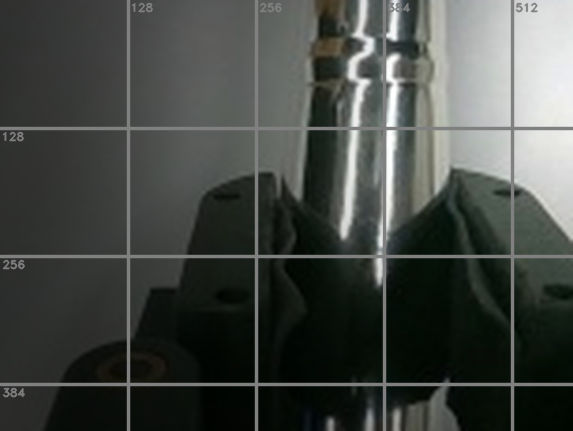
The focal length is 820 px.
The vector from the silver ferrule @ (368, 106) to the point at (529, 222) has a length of 0.022 m.
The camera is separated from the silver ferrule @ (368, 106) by 0.088 m.
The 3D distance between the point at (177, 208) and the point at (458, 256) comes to 0.047 m.
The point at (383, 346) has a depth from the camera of 0.091 m.
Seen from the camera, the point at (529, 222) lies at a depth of 0.090 m.
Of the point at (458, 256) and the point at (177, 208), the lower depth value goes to the point at (458, 256).
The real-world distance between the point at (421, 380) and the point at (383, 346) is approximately 0.006 m.
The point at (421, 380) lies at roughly 0.093 m from the camera.
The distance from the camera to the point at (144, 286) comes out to 0.121 m.
